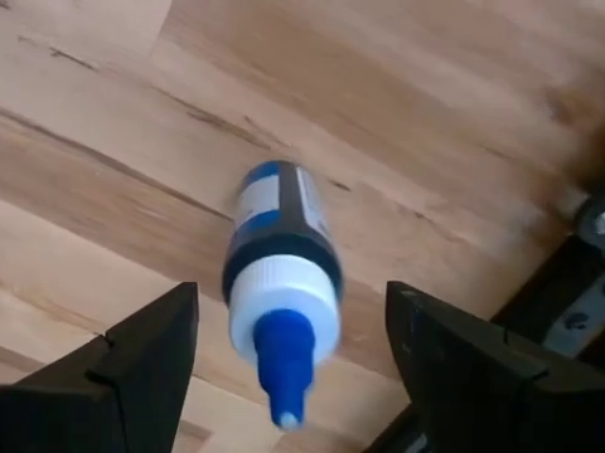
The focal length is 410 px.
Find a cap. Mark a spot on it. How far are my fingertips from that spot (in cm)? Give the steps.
Where the fingertips would meet: pixel (293, 297), depth ≈ 10.9 cm
Cap: pixel (282, 329), depth ≈ 8.8 cm
Ahead = object depth - fingertip depth = 8.8 - 10.9 = -2.1 cm
Right of the fingertips ≈ -0.4 cm
Down from the fingertips ≈ 0.3 cm
Straight-line distance = √(ahead² + right² + down²) = √((-2.1)² + (-0.4)² + 0.3²) = 2.2 cm
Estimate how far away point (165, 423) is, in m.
0.079
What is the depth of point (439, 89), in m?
0.160
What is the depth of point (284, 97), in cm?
16.4
